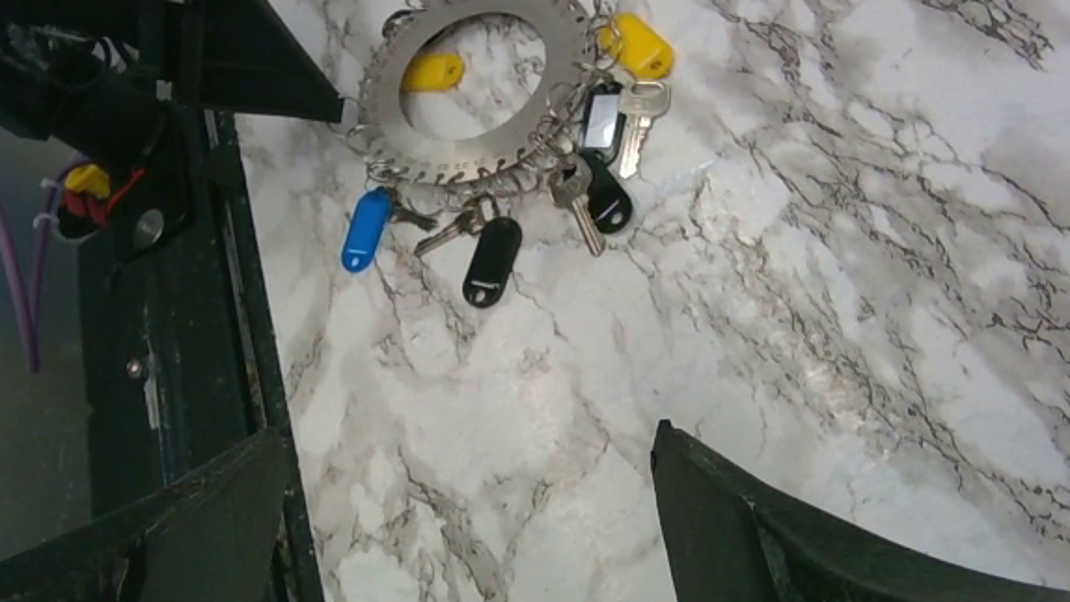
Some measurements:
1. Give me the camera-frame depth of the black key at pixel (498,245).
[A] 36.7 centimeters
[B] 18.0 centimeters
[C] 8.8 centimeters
[A] 36.7 centimeters
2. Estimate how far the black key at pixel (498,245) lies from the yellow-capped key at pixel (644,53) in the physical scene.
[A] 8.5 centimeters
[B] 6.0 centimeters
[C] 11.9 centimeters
[C] 11.9 centimeters
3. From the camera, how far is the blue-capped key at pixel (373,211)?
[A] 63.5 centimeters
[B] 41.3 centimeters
[B] 41.3 centimeters
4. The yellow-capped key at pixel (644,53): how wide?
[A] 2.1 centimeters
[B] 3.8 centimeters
[A] 2.1 centimeters
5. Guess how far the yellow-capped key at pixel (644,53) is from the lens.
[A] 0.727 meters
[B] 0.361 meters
[B] 0.361 meters
